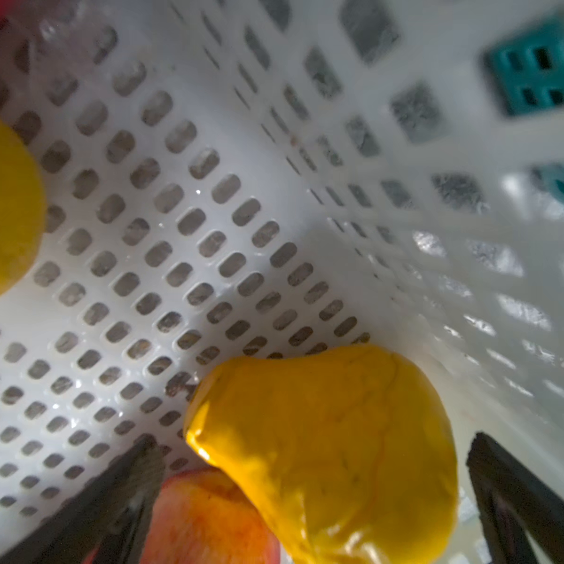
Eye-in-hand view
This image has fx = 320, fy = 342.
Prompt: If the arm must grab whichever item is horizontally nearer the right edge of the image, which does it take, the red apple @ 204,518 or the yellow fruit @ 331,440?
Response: the yellow fruit

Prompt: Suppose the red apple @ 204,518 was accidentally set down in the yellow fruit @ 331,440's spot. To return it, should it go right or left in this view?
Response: left

